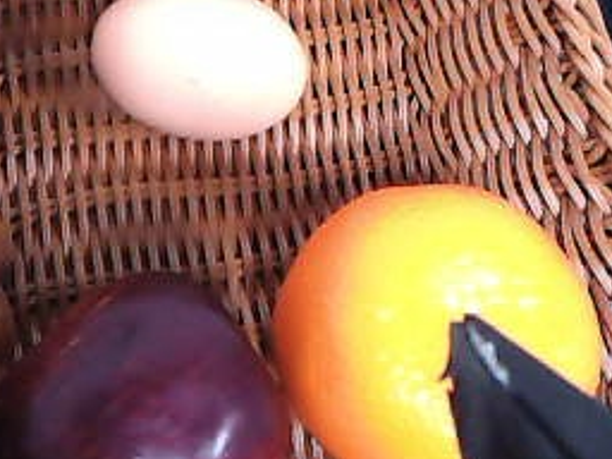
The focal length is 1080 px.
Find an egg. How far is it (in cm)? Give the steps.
Pixel: (199, 58)
Edge pixels: (92, 60), (307, 60)
Apparent span = 307 - 92 = 215 px
Real span ≈ 5.9 cm
Depth = focal length × real span / apparent span = 1080 × 5.9 / 215 = 29.6 cm
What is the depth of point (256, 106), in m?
0.288
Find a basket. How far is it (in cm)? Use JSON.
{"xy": [13, 194], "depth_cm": 30.3}
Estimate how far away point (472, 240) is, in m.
0.257
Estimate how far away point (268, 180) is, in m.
0.317
